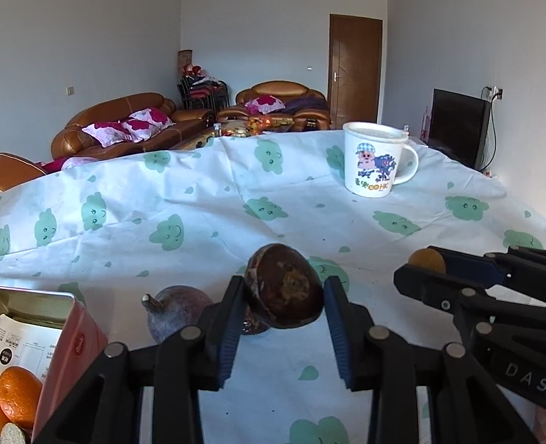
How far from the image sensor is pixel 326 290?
11.2 cm

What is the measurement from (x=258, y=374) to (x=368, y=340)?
107mm

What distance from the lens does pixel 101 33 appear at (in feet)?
6.54

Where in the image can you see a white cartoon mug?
[372, 171]

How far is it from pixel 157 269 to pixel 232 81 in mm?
4469

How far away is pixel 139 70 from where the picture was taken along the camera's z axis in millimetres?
2888

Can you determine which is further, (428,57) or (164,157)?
(428,57)

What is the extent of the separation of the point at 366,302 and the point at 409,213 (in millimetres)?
189

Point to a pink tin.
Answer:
[75, 357]

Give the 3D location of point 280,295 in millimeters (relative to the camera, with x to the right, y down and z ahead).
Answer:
(3, 31, 108)

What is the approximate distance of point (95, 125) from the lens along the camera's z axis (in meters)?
1.93

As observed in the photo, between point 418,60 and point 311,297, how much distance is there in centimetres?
331.9

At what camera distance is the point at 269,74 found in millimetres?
3822

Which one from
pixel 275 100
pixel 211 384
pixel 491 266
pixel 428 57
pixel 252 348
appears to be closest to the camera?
pixel 211 384

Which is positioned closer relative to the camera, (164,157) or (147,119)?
(164,157)

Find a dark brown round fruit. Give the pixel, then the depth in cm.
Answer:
(286,286), 11.1 cm

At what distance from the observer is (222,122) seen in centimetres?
307.7

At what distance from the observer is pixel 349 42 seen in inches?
132.30

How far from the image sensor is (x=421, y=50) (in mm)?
2120

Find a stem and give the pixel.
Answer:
(151,303)

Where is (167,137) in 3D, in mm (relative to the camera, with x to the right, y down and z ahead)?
(-1102, -869, 2458)
